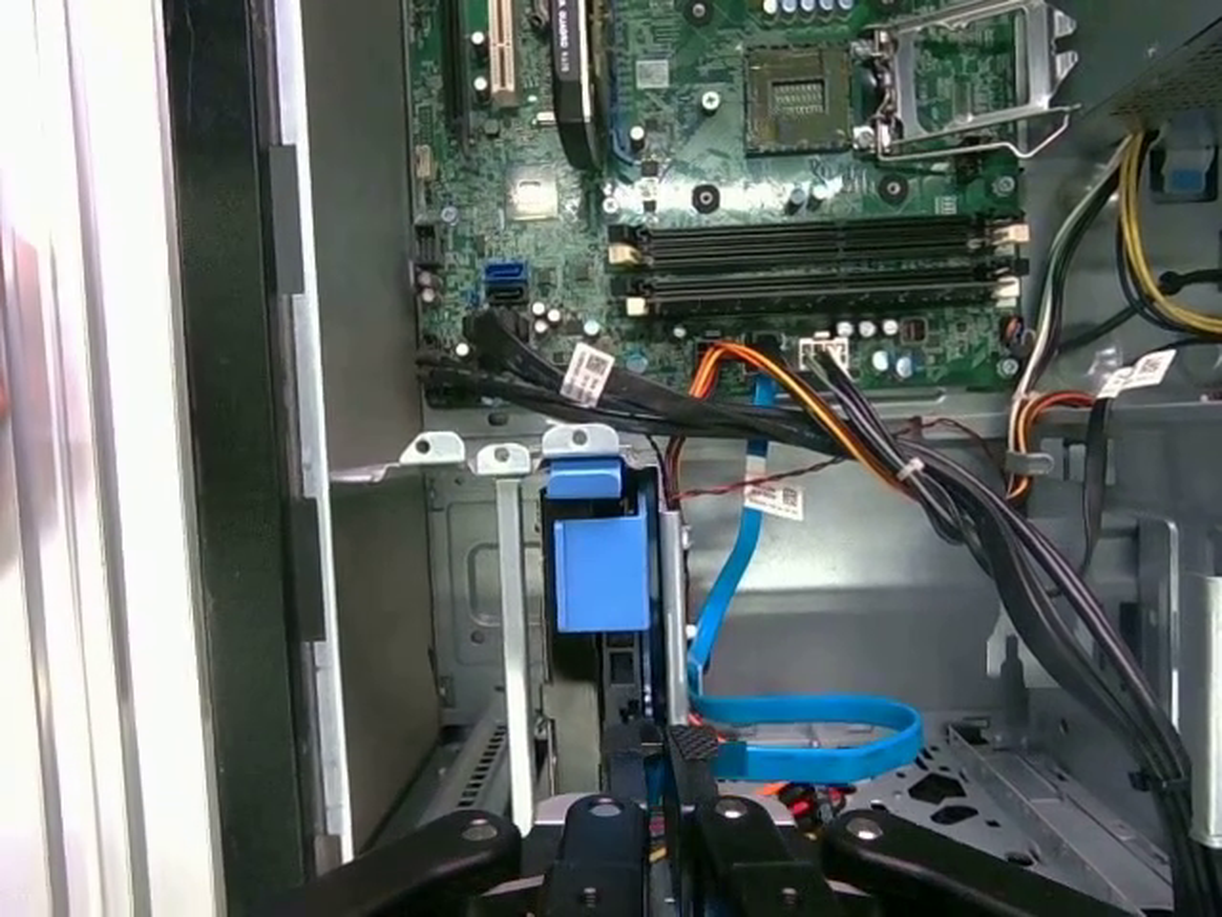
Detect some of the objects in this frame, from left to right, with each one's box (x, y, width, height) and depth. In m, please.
green motherboard: [405, 0, 617, 392]; 0.308 m
black cable bundle: [420, 311, 802, 606]; 0.214 m
black memory slot: [439, 0, 31, 147]; 0.301 m
blue plastic latch: [546, 458, 76, 43]; 0.169 m
blue plastic latch: [554, 510, 95, 122]; 0.174 m
black memory slot: [617, 216, 387, 32]; 0.297 m
black memory slot: [628, 239, 359, 34]; 0.301 m
black memory slot: [634, 267, 365, 50]; 0.283 m
blue flat cable: [687, 376, 235, 409]; 0.176 m
yellow wire: [714, 342, 193, 153]; 0.257 m
metal CPU socket bracket: [853, 0, 226, 162]; 0.299 m
orange wire: [1008, 392, 86, 109]; 0.286 m
yellow wire: [1121, 138, 101, 196]; 0.281 m
blue plastic latch: [1167, 168, 40, 29]; 0.306 m

